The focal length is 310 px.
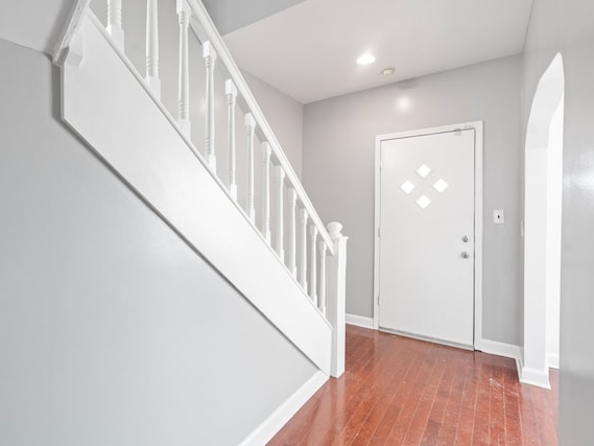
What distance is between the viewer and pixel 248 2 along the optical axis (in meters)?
2.33

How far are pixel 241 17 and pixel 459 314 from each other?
125 inches

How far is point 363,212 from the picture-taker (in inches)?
135

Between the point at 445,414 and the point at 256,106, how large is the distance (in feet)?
6.89

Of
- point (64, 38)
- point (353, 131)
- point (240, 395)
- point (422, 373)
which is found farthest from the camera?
point (353, 131)

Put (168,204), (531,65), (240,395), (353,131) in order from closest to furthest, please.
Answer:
1. (168,204)
2. (240,395)
3. (531,65)
4. (353,131)

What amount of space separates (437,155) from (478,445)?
2.32 meters

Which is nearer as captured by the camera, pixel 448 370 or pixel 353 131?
pixel 448 370

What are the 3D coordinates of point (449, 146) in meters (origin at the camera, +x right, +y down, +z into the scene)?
(1.45, -0.72, 2.95)

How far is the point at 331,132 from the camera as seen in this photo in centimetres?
363

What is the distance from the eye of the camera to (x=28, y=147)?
814mm

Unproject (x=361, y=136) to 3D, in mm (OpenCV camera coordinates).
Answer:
(714, -956, 3426)

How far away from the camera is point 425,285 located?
308 cm

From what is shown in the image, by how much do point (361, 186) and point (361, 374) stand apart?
191 cm

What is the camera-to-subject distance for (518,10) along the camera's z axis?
2098mm

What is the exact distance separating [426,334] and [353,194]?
5.31ft

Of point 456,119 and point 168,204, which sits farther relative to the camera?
point 456,119

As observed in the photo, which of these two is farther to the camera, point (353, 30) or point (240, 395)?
point (353, 30)

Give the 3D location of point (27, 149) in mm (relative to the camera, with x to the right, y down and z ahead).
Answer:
(-709, -192, 812)

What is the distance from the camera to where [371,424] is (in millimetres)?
1781

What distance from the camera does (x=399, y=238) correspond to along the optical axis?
3218 mm

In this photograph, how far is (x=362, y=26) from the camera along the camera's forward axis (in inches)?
89.6

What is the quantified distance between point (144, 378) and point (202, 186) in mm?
747
